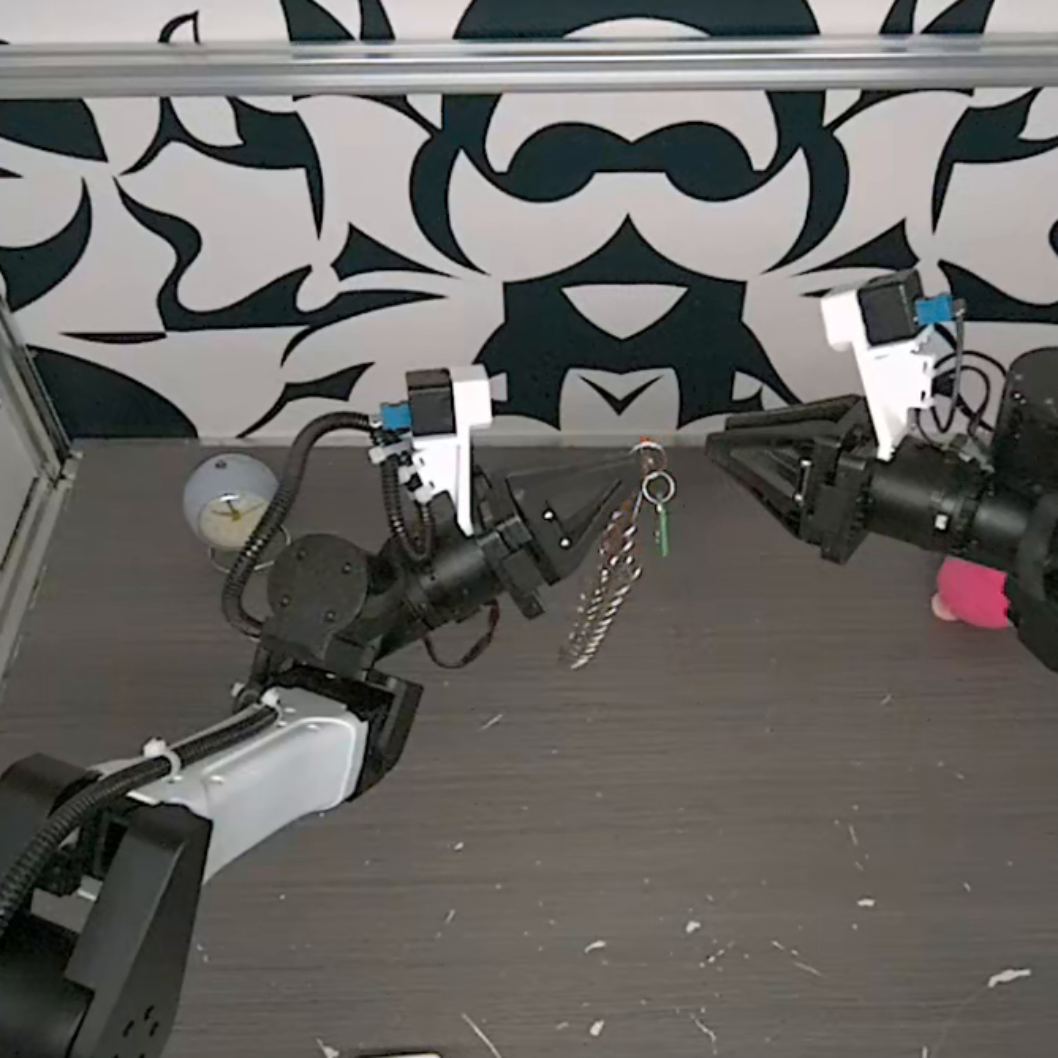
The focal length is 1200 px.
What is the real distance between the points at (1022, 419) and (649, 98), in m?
0.540
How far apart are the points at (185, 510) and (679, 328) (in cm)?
50.2
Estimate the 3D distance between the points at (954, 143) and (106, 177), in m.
0.740
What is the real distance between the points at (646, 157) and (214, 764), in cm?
69.6
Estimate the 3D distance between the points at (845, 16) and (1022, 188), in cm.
24.0
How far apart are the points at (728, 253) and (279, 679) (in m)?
0.641
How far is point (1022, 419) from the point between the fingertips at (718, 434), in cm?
18.7
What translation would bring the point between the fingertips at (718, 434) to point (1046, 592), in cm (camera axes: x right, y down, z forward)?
14.2, 9.1, -13.0
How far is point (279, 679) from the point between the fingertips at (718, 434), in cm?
29.4
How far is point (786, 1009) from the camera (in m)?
0.877
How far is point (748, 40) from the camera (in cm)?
96.8
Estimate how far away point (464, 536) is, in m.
0.703
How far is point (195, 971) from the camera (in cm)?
51.7
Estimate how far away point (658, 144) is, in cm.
104.1
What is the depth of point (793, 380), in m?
1.233
